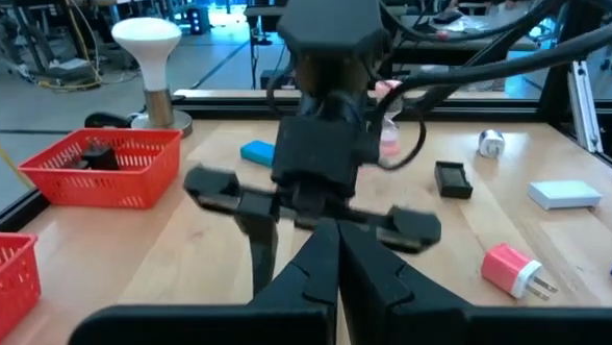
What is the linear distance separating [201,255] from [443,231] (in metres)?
0.246

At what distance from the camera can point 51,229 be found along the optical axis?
35.9 cm

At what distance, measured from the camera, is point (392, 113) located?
18.68 inches

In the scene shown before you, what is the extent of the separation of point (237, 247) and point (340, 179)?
18.8 centimetres

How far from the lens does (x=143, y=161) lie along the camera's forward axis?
457 millimetres

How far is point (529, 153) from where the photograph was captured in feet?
1.620

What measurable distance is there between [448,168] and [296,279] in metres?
0.412

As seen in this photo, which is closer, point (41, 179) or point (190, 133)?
point (41, 179)

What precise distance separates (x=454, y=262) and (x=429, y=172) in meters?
0.163

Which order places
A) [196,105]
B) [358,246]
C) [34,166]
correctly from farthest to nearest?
1. [196,105]
2. [34,166]
3. [358,246]

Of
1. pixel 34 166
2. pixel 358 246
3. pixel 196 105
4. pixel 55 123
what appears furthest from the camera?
pixel 55 123

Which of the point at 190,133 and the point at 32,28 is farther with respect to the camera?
the point at 32,28

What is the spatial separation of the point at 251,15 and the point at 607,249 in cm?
95.7

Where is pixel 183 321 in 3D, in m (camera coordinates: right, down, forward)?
(-0.013, 0.016, 0.036)

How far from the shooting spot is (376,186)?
0.425 meters

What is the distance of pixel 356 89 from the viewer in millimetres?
229

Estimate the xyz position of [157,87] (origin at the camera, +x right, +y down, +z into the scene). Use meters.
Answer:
(-0.231, -0.133, 0.522)

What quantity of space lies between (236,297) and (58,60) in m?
4.403

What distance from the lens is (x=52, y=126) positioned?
2.708 m

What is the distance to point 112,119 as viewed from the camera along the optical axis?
54.6cm

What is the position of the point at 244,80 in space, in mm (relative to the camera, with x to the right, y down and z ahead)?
(-586, -868, 3195)

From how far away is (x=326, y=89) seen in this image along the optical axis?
22.2cm

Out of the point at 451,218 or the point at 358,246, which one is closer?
the point at 358,246
